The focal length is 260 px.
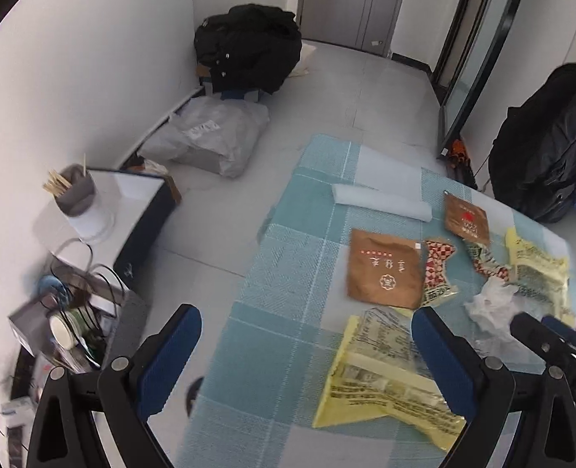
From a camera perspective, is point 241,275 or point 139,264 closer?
point 139,264

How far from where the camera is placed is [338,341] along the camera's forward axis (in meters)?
0.163

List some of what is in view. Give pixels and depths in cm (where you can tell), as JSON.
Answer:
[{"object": "low side table", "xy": [133, 203], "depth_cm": 59.5}, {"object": "white roll", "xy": [383, 201], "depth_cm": 22.0}, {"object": "grey plastic bag", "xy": [213, 136], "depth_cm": 73.0}, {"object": "black bag", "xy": [250, 52], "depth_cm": 73.1}, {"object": "black coat", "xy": [558, 136]}, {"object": "larger brown packet", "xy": [383, 275], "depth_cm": 18.7}]

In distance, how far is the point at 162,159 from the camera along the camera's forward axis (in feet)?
2.416

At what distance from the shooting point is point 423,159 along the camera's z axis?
955mm

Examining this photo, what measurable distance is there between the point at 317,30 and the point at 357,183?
233.8 cm

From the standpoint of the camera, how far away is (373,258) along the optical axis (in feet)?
0.642

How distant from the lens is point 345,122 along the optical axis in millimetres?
1044

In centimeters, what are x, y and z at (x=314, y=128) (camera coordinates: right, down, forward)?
(10.6, -43.0, 99.6)

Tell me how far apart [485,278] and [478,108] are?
1062mm

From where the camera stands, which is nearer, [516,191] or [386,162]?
[386,162]

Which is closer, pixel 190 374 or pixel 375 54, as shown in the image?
pixel 190 374

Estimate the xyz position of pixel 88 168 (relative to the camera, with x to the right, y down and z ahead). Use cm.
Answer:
(-58.5, -18.9, 57.1)

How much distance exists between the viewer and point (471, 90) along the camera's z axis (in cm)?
65.5

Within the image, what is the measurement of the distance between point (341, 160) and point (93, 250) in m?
0.603

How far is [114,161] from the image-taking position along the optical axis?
0.710 metres

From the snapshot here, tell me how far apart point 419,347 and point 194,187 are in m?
0.803

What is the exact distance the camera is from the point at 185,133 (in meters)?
0.732
